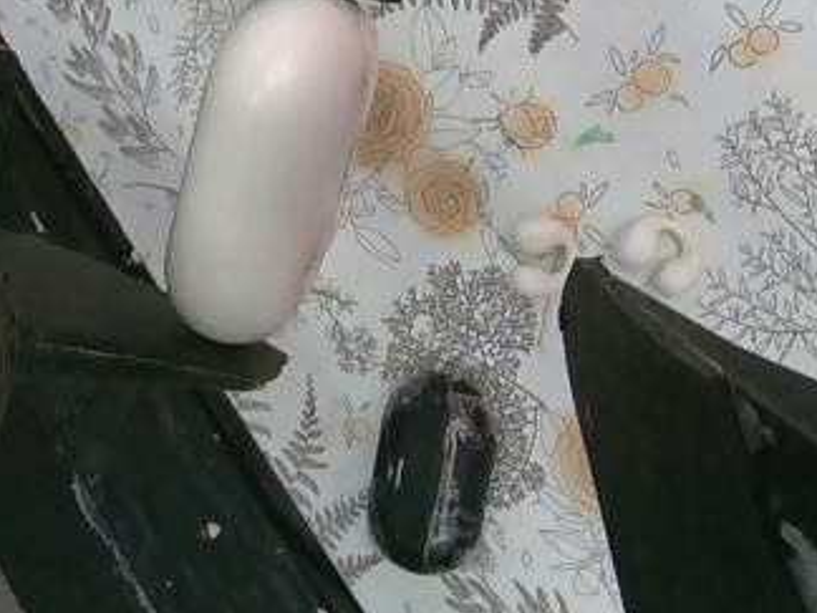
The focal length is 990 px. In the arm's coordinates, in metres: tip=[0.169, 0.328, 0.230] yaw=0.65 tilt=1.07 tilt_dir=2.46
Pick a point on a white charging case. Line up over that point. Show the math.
White charging case: at (283, 112)
Where the gripper would land: (542, 302)
Offset right in the image ≈ -0.002 m
Offset up in the image ≈ 0.028 m
Image right, in the arm's axes = (cos(yaw), sin(yaw)) = (cos(0.65), sin(0.65)) = (0.796, 0.605)
Image up, in the arm's axes = (-sin(yaw), cos(yaw)) = (-0.605, 0.796)
Move = offset right × image right + offset up × image up = -0.002 × (0.796, 0.605) + 0.028 × (-0.605, 0.796) = (-0.019, 0.021) m
Target = tip + move = (0.169, 0.328) + (-0.019, 0.021) = (0.150, 0.349) m
Length of the move = √((-0.019)² + 0.021²) = 0.028 m
Already lined up (within 0.02 m)? 0.028 ≥ 0.02, so no
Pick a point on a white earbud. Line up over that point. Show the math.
White earbud: at (654, 240)
Where the gripper would land: (542, 302)
Offset right in the image ≈ 0.038 m
Offset up in the image ≈ 0.019 m
Image right, in the arm's axes = (cos(yaw), sin(yaw)) = (cos(0.65), sin(0.65)) = (0.796, 0.605)
Image up, in the arm's axes = (-sin(yaw), cos(yaw)) = (-0.605, 0.796)
Move = offset right × image right + offset up × image up = 0.038 × (0.796, 0.605) + 0.019 × (-0.605, 0.796) = (0.019, 0.038) m
Target = tip + move = (0.169, 0.328) + (0.019, 0.038) = (0.188, 0.366) m
Length of the move = √(0.019² + 0.038²) = 0.042 m
Already lined up (within 0.02 m)? 0.042 ≥ 0.02, so no
